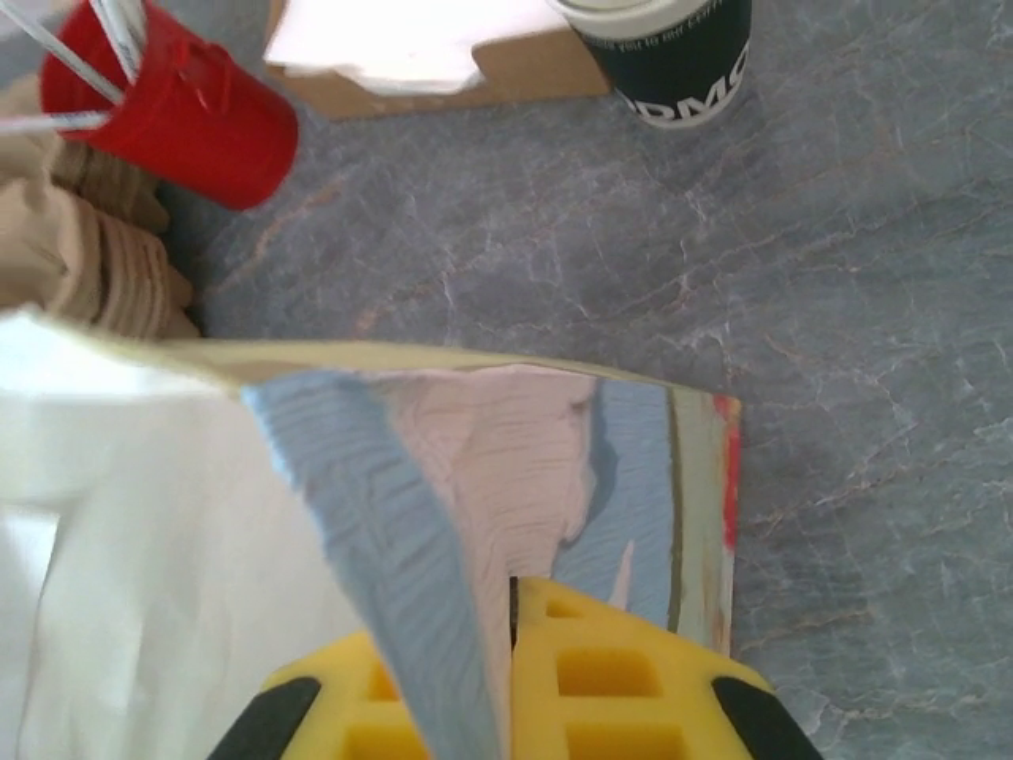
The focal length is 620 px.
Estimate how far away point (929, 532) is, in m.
0.255
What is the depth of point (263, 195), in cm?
43.7
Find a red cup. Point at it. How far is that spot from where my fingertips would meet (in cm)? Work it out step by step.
Where the fingertips would meet: at (515, 607), depth: about 9.3 cm
Red cup: at (195, 122), depth: about 36.7 cm
Ahead = object depth - fingertip depth = 36.7 - 9.3 = 27.4 cm
Right of the fingertips: about -19.0 cm
Down from the fingertips: about -18.6 cm
Total distance = sqrt(ahead^2 + right^2 + down^2) = sqrt(27.4^2 + (-19.0)^2 + (-18.6)^2) = 38.2 cm
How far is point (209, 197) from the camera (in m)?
0.434
